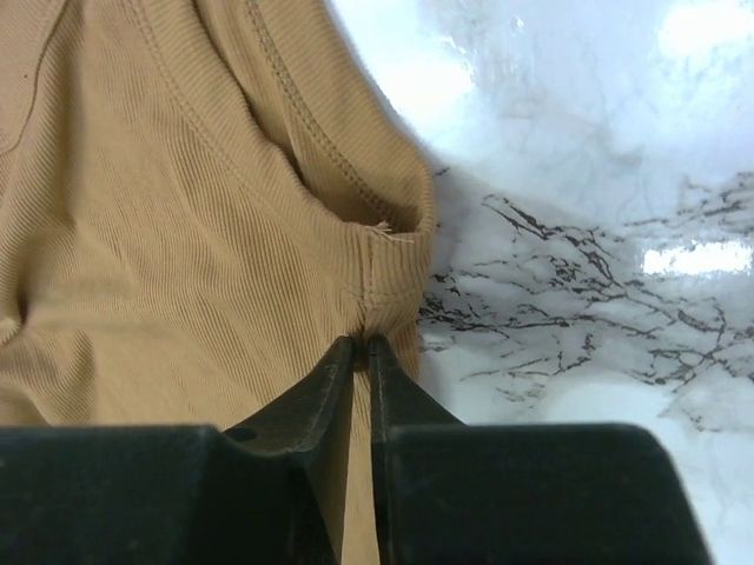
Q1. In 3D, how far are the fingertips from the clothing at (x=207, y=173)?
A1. 7.9 cm, roughly.

